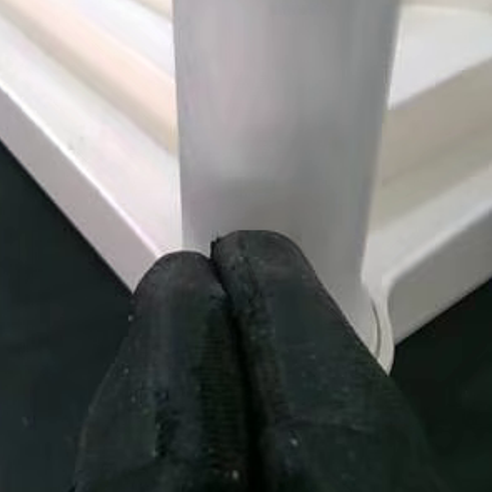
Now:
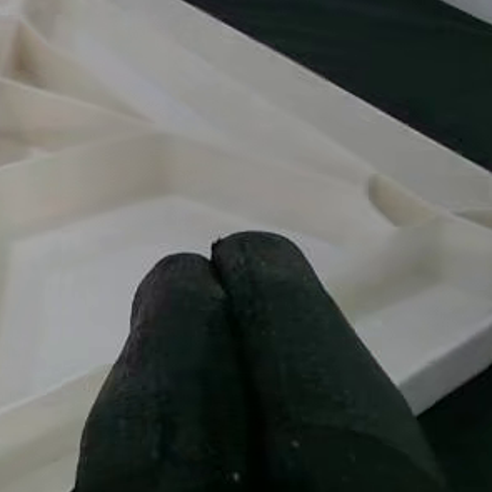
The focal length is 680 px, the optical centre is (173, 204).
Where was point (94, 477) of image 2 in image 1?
on the gripper
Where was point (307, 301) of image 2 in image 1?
on the gripper
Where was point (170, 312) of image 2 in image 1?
on the gripper
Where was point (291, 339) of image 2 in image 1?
on the gripper
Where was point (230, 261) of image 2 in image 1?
on the gripper
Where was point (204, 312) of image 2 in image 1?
on the gripper
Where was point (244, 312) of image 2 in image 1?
on the gripper
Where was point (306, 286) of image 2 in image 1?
on the gripper
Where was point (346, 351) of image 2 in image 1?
on the gripper
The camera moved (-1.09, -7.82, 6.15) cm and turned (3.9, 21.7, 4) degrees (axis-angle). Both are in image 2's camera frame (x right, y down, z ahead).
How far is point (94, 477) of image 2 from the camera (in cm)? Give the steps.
Same point in image 1: it moves with the camera, so can't triangulate
Depth ≈ 6.0 cm
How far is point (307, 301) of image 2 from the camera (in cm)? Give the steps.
Same point in image 1: it moves with the camera, so can't triangulate
Depth ≈ 7.5 cm
